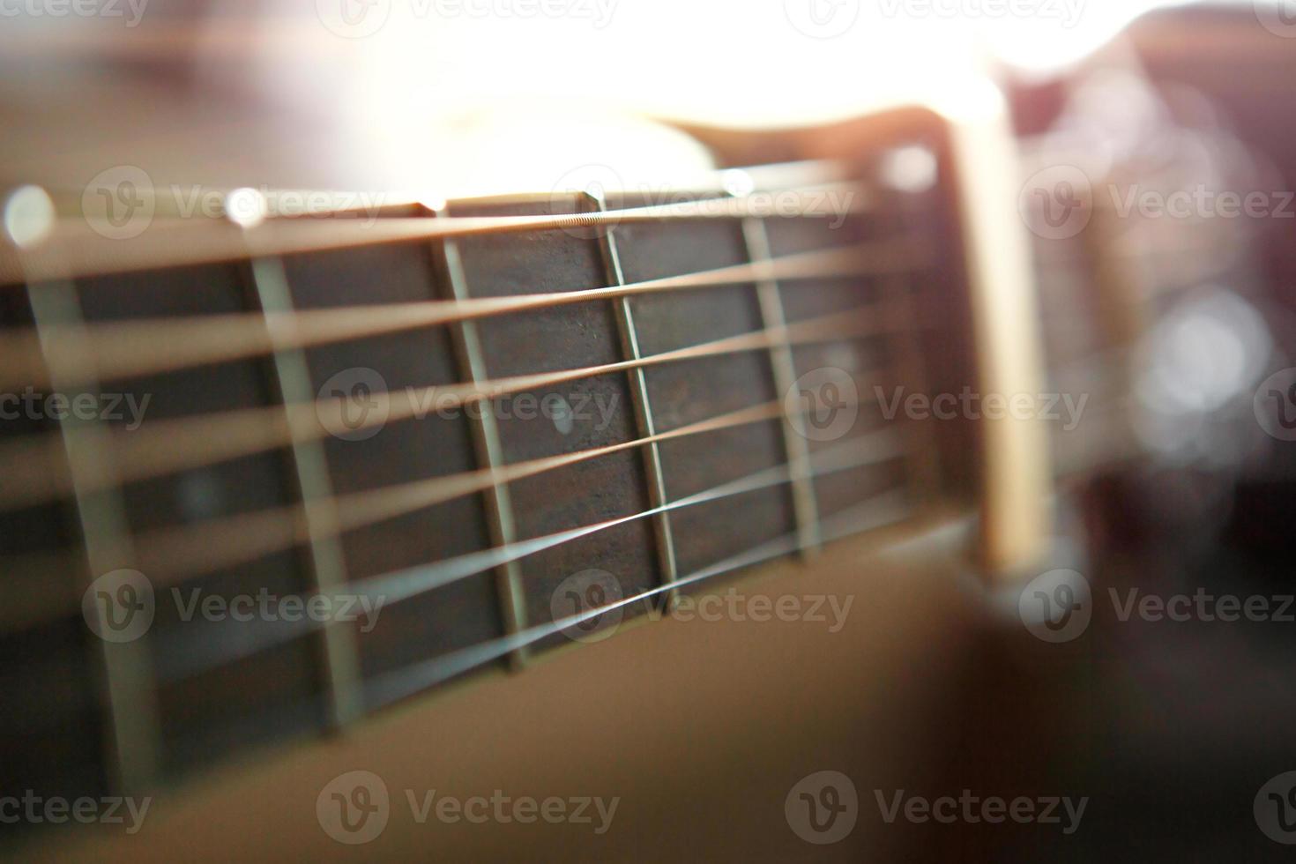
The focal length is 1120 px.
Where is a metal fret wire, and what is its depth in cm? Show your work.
Position in the image: (105, 561)
Opposite edges: (55, 285), (144, 786)
Size in the image = sqrt((144 - 55)^2 + (786 - 285)^2) = 509 px
Physical size ≈ 5.0 cm
Distance from the camera = focal length * physical size / size in the image = 1120 * 5.0 / 509 = 11.0 cm
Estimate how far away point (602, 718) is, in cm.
14.3
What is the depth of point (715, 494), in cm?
15.0
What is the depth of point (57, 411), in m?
0.108
